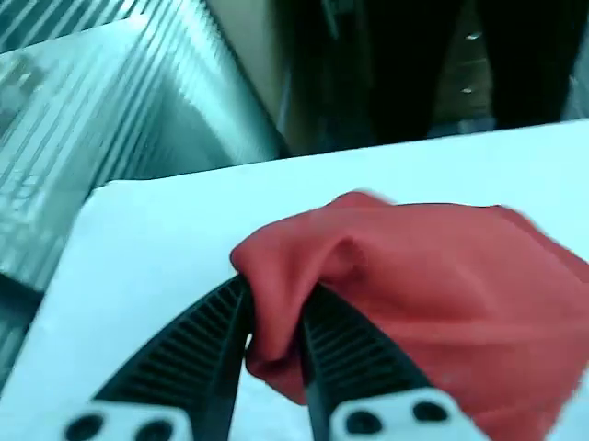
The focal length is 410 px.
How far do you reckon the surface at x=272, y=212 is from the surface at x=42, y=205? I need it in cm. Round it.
37 centimeters
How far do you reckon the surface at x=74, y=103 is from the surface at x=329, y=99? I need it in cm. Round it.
128 centimeters
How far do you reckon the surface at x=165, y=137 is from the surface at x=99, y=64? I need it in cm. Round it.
19 centimeters
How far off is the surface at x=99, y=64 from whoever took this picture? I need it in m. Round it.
0.77 meters
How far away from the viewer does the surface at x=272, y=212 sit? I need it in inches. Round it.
20 inches
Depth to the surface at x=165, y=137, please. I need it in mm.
897 millimeters
